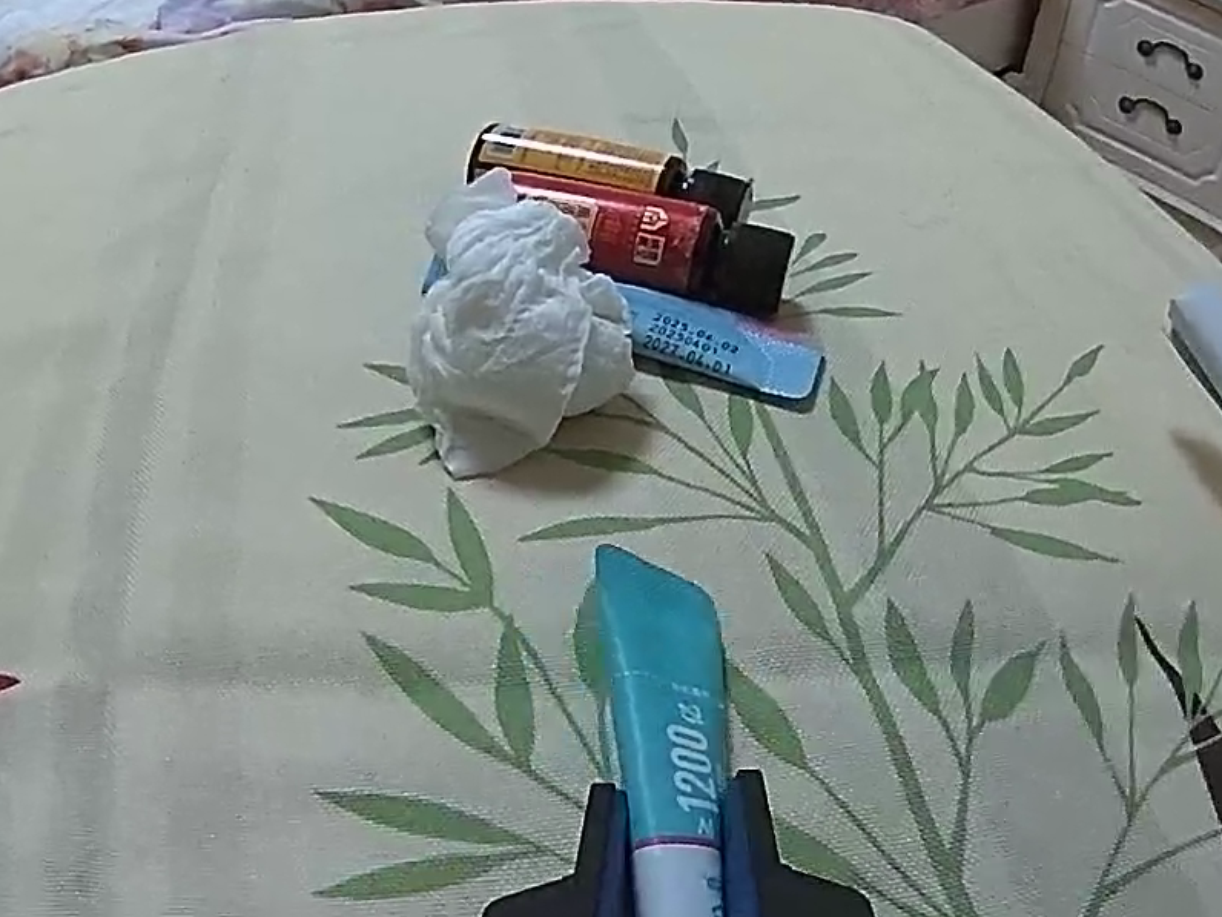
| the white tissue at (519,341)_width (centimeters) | 3.8 |
